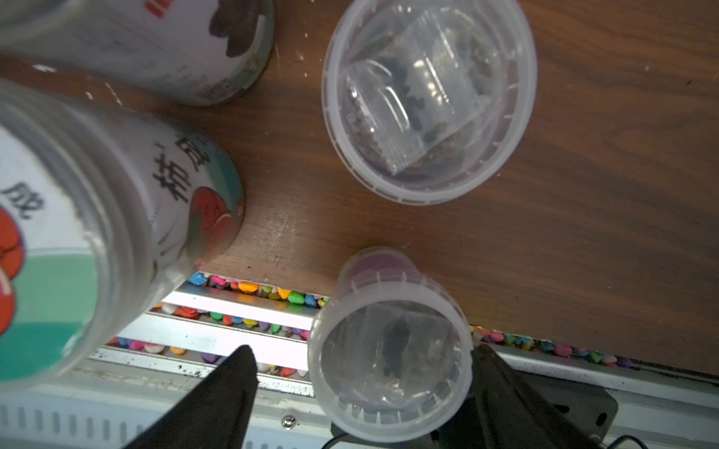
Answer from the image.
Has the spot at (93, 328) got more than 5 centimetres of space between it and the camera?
yes
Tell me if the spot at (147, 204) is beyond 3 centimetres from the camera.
yes
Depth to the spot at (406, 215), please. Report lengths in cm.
It's roughly 15.5 centimetres from the lens.
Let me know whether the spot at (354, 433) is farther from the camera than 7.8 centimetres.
yes
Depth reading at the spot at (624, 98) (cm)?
Close to 14.6 centimetres.
